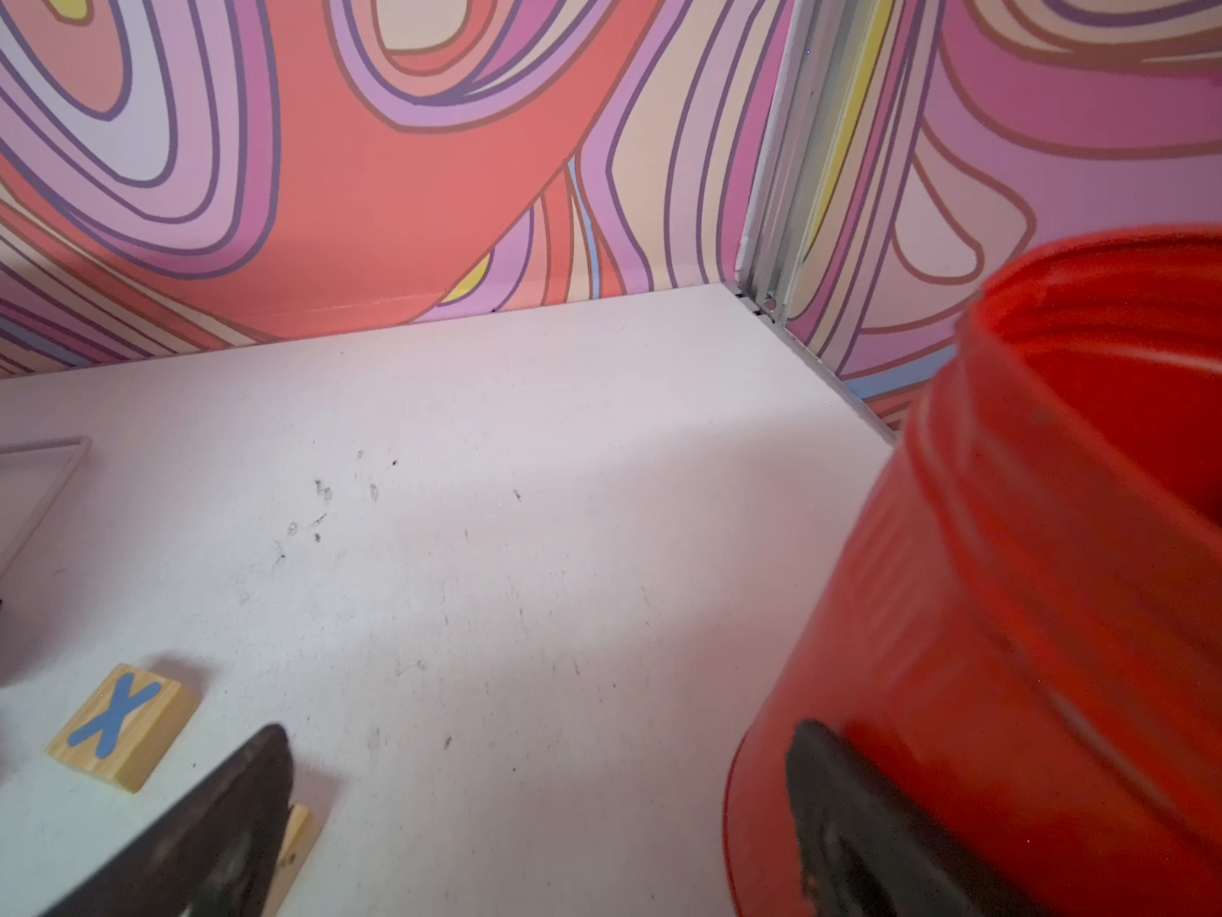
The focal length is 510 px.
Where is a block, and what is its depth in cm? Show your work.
Pixel: (124, 727)
Endpoints: (87, 700), (163, 753)
Span in the image = √((163 - 87)² + (753 - 700)²) = 93 px
Actual span ≈ 3.1 cm
Depth = focal length · actual span / span in the image = 510 · 3.1 / 93 = 17.0 cm
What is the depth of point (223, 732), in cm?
18.4
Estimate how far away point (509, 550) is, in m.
0.242
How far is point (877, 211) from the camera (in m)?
0.325
